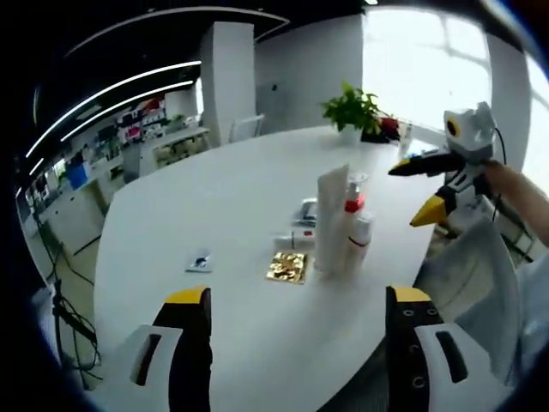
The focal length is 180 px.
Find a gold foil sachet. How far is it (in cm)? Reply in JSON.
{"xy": [286, 268], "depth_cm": 30.7}
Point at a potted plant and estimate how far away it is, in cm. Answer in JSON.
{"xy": [353, 112], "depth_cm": 85.8}
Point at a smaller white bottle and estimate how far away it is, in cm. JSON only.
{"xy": [358, 239], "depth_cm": 23.7}
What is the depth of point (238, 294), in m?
0.263
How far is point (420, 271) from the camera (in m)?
0.276
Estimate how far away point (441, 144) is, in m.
1.416
